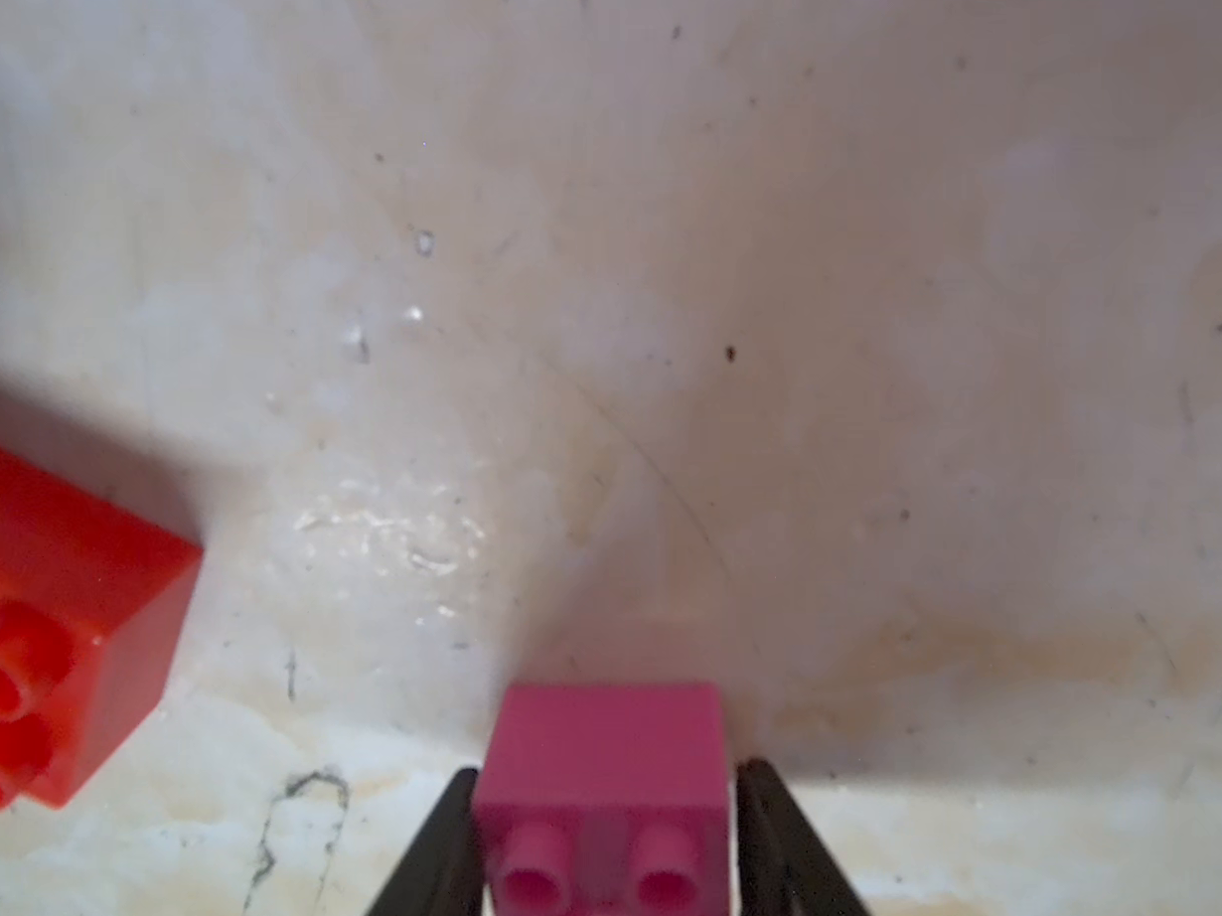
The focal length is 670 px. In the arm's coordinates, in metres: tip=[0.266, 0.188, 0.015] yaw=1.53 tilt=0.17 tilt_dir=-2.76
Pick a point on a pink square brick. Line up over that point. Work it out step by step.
Pink square brick: pixel (603, 791)
Going straight down, the gripper lands at: (602, 817)
Offset right in the picture ≈ 0.000 m
Offset up in the picture ≈ 0.013 m
Picture right, in the arm's axes = (cos(yaw), sin(yaw)) = (cos(1.53), sin(1.53)) = (0.041, 0.999)
Picture up, in the arm's axes = (-sin(yaw), cos(yaw)) = (-0.999, 0.041)
Move = offset right × picture right + offset up × picture up = 0.000 × (0.041, 0.999) + 0.013 × (-0.999, 0.041) = (-0.013, 0.001) m
New position = tip + move = (0.266, 0.188) + (-0.013, 0.001) = (0.253, 0.189) m
Distance to move = √((-0.013)² + 0.001²) = 0.013 m
Already lined up (within 0.02 m)? 0.013 < 0.02, so yes
